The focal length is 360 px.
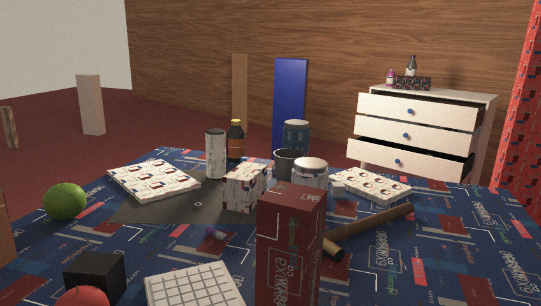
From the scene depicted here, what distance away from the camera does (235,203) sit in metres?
0.816

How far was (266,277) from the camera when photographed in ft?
1.595

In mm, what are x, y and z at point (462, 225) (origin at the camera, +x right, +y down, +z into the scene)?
(421, 158, 794)

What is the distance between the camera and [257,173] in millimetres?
836

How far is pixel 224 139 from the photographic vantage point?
3.169 ft

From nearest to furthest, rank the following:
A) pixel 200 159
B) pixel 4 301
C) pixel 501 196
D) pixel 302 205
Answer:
pixel 302 205 → pixel 4 301 → pixel 501 196 → pixel 200 159

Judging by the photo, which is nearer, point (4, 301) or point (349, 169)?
point (4, 301)

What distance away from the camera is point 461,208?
874mm

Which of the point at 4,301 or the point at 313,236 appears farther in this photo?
the point at 4,301

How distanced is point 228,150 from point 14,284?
64.7 cm

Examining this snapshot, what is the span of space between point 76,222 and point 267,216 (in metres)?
0.502

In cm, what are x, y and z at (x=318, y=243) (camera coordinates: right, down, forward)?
(6.4, 12.2, 48.9)

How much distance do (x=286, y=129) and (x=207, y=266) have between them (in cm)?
53.1

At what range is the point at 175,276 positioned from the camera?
1.900 ft

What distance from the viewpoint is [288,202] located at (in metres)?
0.452

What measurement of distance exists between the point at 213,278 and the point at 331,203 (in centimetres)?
39.2

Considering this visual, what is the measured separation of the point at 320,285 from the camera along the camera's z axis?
59.1 centimetres

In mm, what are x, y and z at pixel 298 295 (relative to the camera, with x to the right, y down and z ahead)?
(37, 185, 471)

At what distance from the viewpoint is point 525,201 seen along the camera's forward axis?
1523 millimetres

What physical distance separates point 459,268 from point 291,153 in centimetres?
49.3

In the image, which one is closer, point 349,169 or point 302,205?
point 302,205

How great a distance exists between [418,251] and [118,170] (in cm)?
78.0

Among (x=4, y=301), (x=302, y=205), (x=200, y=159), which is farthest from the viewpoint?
(x=200, y=159)
